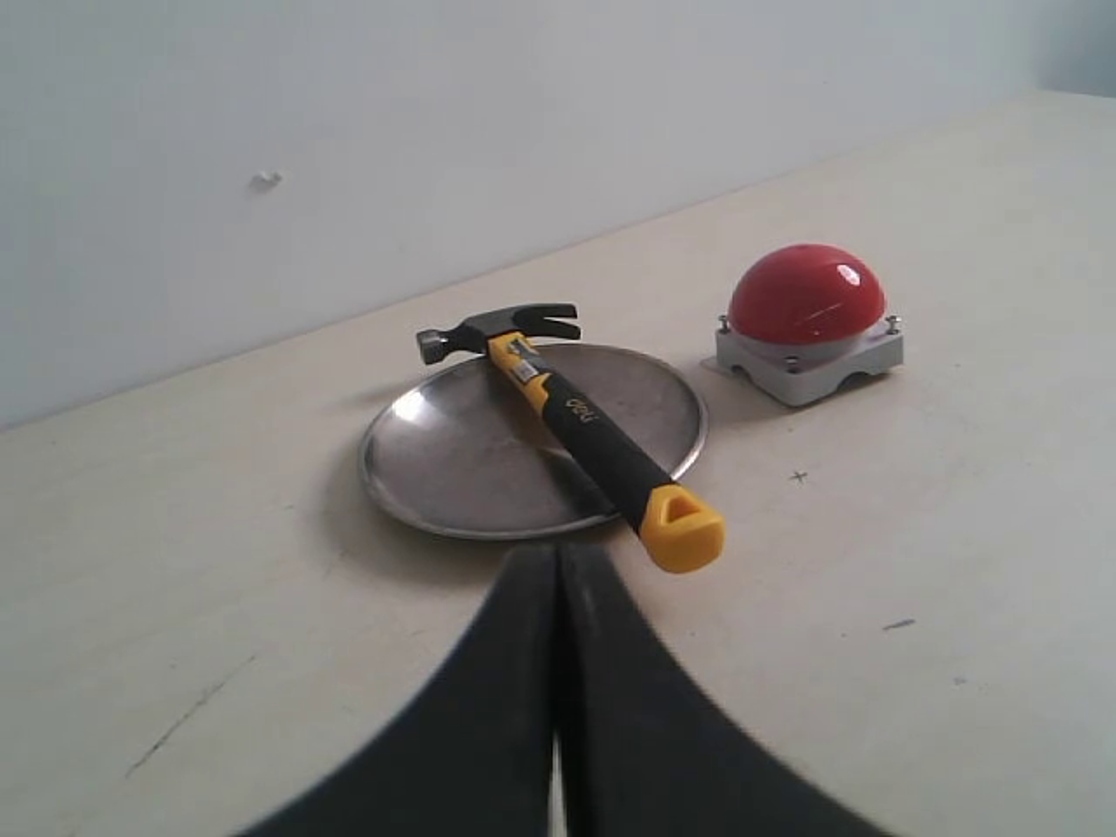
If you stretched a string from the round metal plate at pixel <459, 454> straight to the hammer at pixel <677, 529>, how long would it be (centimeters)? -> Measured in 3D, the distance from the round metal plate at pixel <459, 454> to the hammer at pixel <677, 529> is 19.1 centimeters.
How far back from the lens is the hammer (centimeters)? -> The range from the camera to the hammer is 35.8 centimeters.
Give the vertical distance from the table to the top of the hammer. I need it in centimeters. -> The top of the hammer is 5.5 centimeters above the table.
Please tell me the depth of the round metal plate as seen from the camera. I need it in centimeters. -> The distance from the camera to the round metal plate is 51.4 centimeters.
